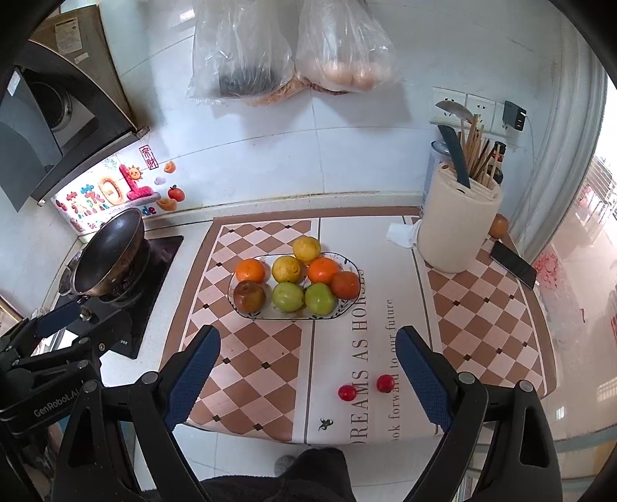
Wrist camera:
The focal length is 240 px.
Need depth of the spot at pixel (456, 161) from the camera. 334 mm
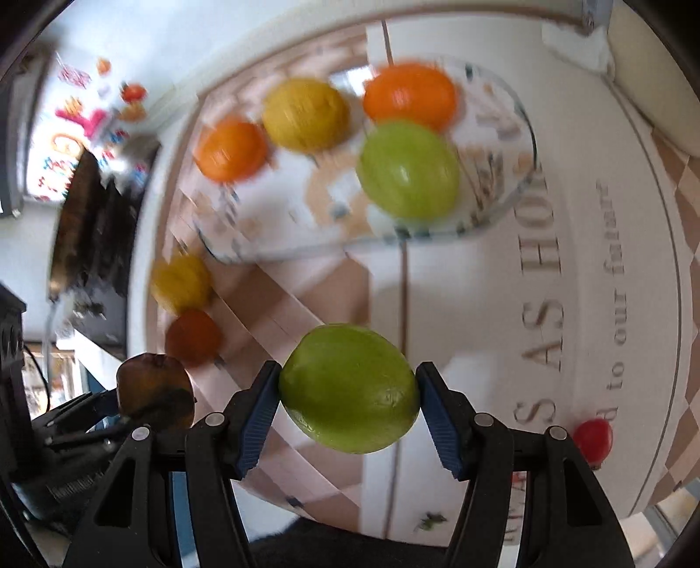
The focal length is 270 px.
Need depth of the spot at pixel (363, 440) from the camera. 94 mm
